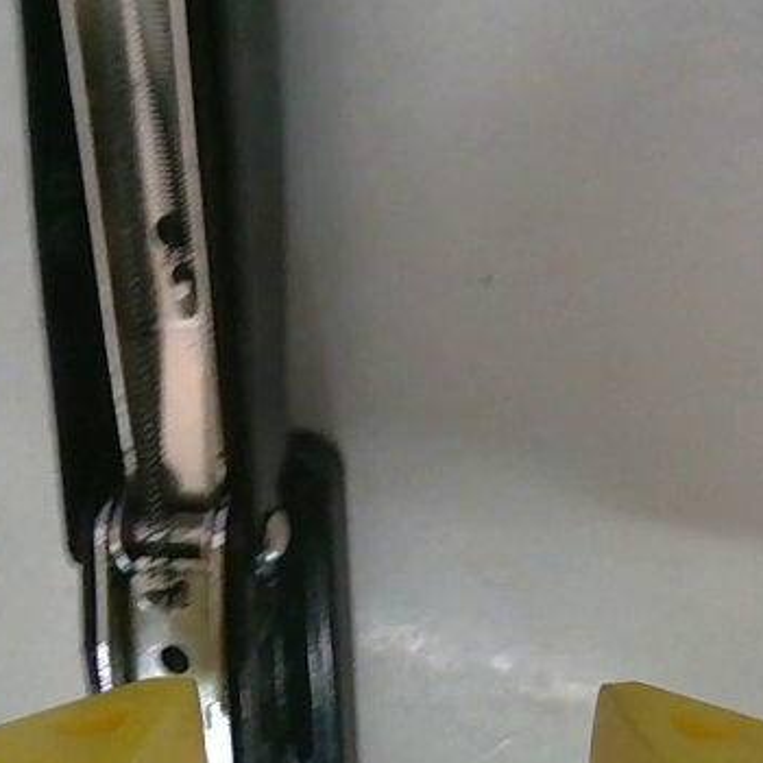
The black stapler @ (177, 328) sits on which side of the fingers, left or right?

Left.

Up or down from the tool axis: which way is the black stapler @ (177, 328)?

Up.

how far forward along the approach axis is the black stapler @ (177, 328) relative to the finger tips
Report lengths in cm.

1.9 cm.

